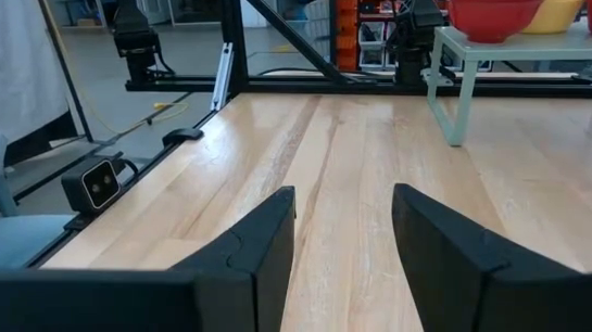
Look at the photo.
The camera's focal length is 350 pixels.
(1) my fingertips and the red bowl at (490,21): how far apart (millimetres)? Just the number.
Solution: 442
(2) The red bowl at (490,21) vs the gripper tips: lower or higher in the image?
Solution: higher
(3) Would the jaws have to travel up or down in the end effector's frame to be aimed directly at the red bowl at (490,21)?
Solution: up
